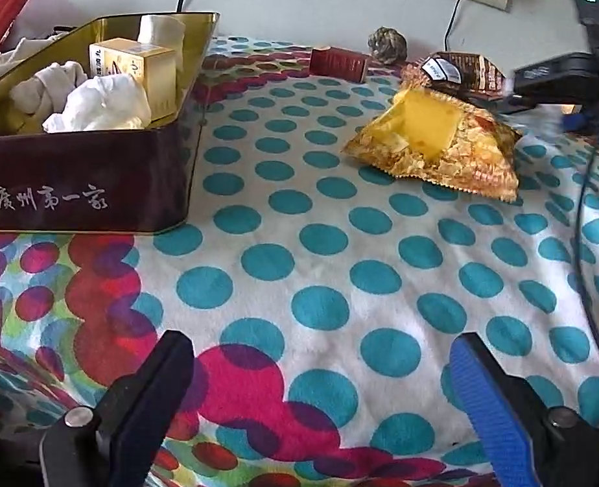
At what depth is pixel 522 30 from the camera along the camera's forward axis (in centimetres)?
46.7

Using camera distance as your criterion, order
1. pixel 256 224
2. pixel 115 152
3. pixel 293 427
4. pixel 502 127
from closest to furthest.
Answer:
pixel 293 427
pixel 115 152
pixel 256 224
pixel 502 127

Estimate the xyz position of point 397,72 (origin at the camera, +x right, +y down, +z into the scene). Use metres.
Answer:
(0.123, -0.218, 0.464)

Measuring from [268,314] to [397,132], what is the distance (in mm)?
163

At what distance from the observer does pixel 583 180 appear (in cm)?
27.4

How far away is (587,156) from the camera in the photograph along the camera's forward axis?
1.153ft

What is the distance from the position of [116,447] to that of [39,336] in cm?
9.9

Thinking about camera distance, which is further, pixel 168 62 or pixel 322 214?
pixel 168 62

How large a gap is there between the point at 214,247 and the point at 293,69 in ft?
1.02

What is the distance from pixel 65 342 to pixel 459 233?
0.680ft

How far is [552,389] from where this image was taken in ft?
0.45

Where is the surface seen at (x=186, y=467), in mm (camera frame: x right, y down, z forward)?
(-51, 99, 151)

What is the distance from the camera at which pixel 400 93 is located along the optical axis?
27.0cm

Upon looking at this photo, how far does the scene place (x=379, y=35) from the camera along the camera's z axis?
1.502 feet

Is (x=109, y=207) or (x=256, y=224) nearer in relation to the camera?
(x=109, y=207)

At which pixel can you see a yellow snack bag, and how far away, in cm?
[437,141], 25.1 cm

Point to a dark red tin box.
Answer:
[68,166]

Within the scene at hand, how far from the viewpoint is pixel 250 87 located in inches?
14.18

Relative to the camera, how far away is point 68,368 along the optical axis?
0.438 feet
